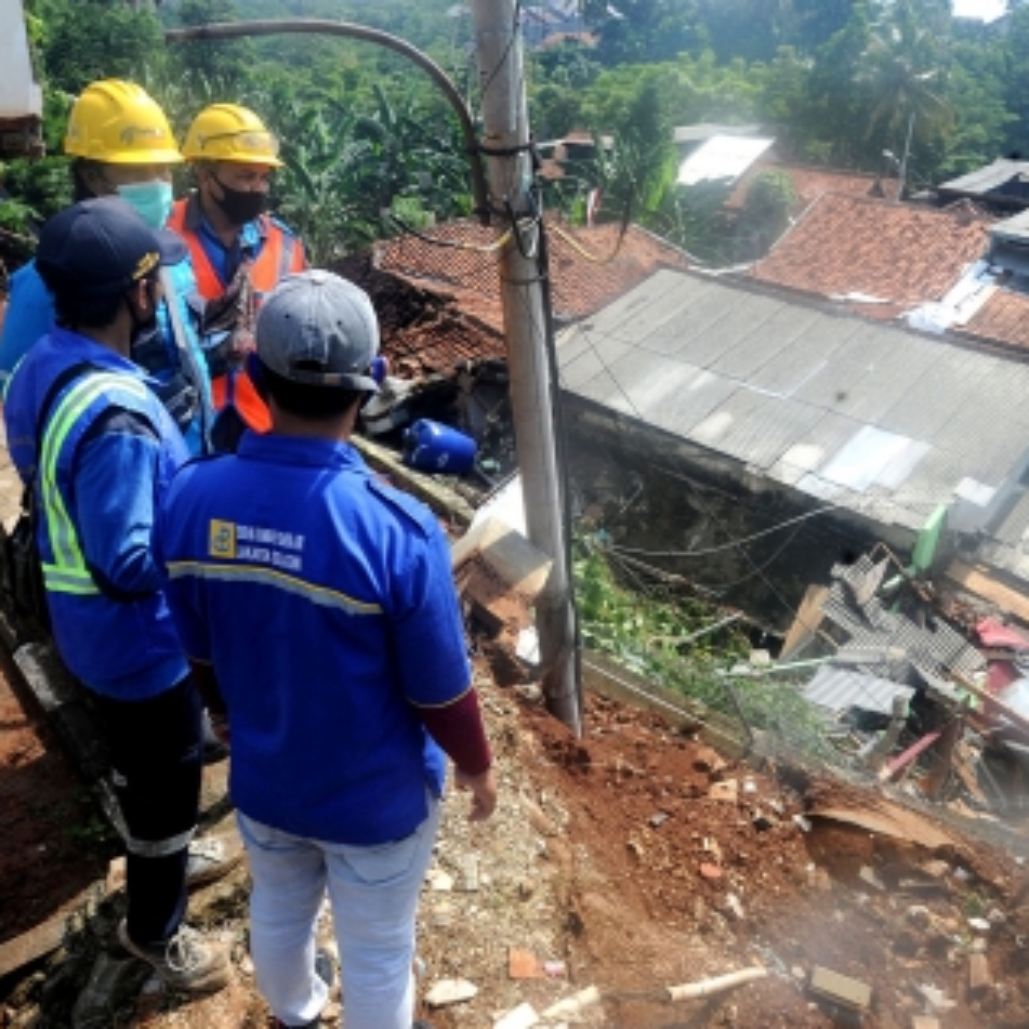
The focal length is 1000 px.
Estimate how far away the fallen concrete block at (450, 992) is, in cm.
288.9
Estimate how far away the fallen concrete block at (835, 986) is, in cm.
345.3
